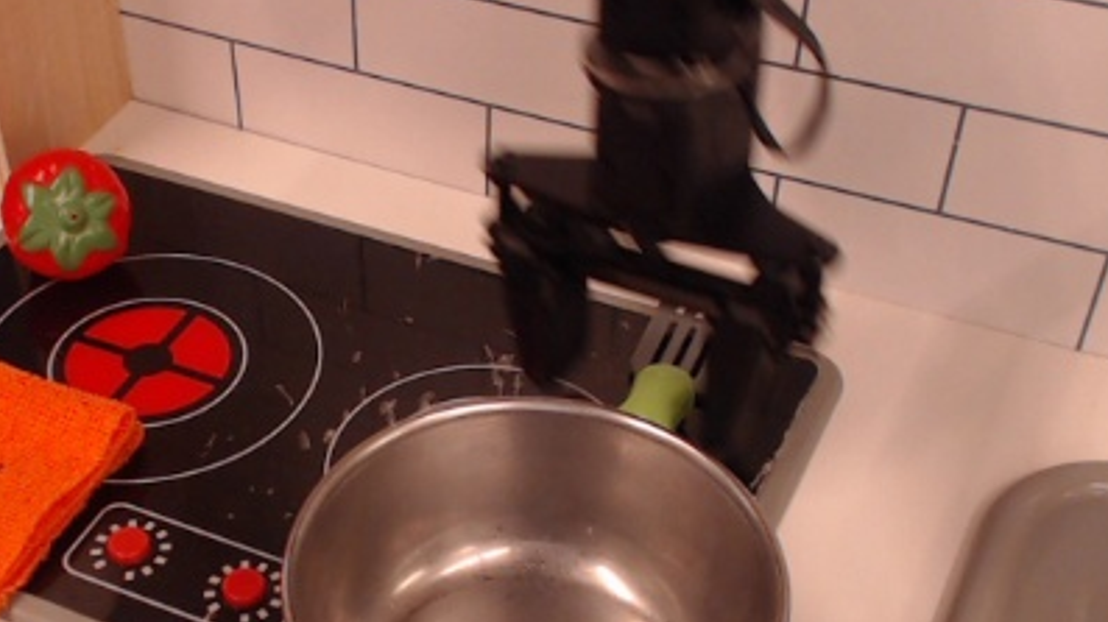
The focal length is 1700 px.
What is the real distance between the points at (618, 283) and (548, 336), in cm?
2.8
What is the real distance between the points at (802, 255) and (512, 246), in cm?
8.1
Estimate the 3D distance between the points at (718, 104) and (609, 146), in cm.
2.9
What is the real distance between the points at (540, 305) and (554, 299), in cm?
0.7
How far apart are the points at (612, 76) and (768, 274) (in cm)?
7.0
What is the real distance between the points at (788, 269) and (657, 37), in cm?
7.5
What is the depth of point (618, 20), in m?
0.409
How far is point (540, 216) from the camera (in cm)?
46.8
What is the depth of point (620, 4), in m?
0.406
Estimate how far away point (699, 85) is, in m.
0.407
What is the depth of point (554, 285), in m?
0.477
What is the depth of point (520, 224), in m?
0.471
